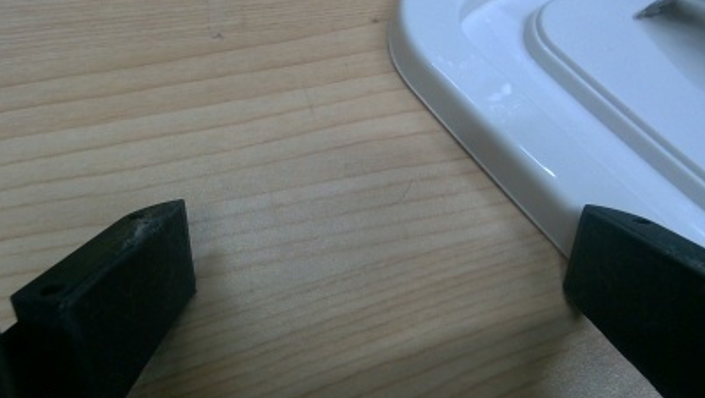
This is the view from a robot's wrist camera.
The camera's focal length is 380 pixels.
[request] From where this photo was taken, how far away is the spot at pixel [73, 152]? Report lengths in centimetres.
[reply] 11.2 cm.
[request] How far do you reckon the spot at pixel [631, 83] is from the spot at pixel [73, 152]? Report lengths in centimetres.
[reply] 16.7 cm.
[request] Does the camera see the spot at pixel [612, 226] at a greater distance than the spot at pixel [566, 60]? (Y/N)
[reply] N.
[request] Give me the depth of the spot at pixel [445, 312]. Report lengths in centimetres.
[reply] 9.4 cm.
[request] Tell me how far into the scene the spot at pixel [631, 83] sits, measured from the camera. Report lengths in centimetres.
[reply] 11.4 cm.
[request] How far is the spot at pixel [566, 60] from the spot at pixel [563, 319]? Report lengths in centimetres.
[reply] 7.6 cm.
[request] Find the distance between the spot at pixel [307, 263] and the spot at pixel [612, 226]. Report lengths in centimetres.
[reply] 6.7 cm.
